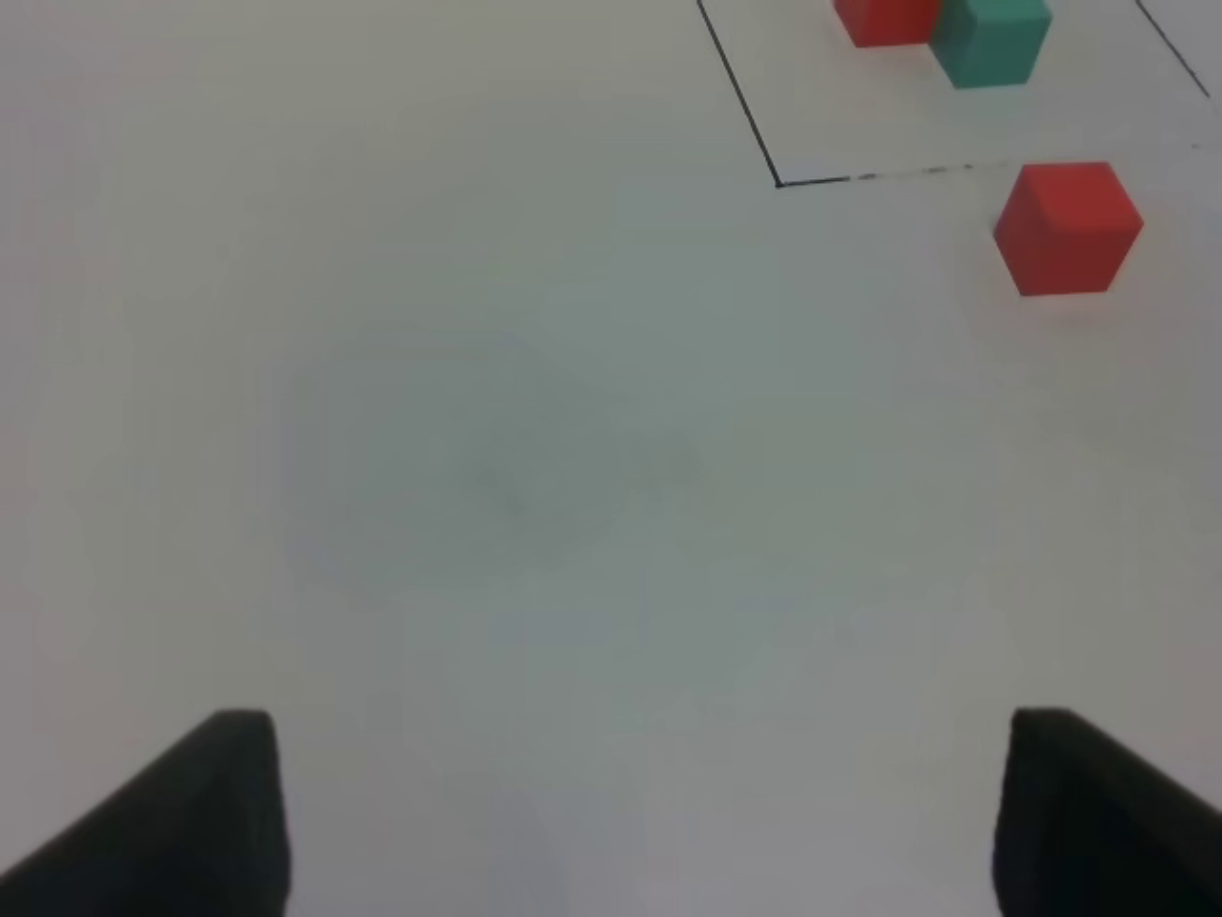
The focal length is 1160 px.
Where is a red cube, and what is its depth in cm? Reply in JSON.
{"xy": [1068, 228], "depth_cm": 47.5}
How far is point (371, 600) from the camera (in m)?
0.40
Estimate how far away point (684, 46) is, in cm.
59.8
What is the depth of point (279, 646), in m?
0.39
